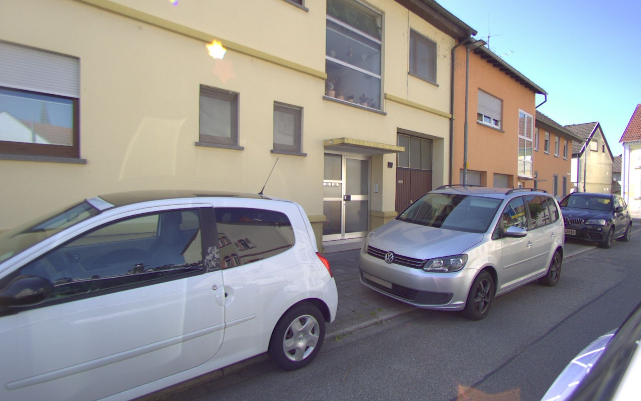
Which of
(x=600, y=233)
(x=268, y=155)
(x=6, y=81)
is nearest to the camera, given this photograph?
(x=6, y=81)

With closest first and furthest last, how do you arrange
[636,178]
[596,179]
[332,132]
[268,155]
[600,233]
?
1. [268,155]
2. [332,132]
3. [600,233]
4. [636,178]
5. [596,179]

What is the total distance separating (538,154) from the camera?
20.7m

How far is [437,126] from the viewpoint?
35.1ft

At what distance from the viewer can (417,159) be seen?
11.9 metres

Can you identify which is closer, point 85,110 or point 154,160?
point 85,110

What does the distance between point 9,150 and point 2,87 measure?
2.52ft

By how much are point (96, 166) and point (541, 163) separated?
78.7 feet

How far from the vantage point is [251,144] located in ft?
20.9

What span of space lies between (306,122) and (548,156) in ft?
70.8

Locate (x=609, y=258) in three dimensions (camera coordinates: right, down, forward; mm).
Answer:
(7431, 1507, 8411)

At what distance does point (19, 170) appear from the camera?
422 cm

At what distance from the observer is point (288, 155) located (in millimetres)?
6956

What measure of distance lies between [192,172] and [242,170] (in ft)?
3.12

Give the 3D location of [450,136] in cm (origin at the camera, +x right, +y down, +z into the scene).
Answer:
(458, -196, 1129)

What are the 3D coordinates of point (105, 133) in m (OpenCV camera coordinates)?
(-3.07, -0.88, 4.84)

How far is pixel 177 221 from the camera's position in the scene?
2.48 meters

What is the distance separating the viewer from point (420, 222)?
4.93 meters

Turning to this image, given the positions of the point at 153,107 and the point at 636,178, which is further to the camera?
the point at 636,178

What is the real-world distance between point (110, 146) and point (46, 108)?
0.88 metres

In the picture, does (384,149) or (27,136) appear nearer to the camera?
(27,136)

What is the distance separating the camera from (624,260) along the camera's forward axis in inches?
323

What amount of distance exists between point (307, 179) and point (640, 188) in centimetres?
4331
